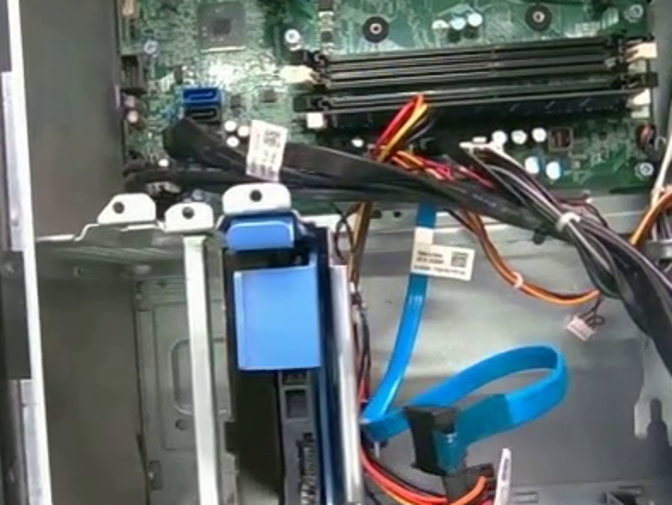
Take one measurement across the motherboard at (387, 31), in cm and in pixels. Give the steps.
Physical span ≈ 24.4 cm
Endpoints: (120, 31), (648, 31)
Span in the image = 648 - 120 = 528 px
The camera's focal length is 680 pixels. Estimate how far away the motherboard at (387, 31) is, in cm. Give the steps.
Depth = focal length · physical span / span in the image = 680 · 24.4 / 528 = 31.4 cm
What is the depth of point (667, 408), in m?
0.268
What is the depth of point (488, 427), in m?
0.200
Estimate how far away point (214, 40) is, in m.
0.315
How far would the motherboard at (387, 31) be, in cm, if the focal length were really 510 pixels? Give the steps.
Depth = focal length · physical span / span in the image = 510 · 24.4 / 528 = 23.6 cm
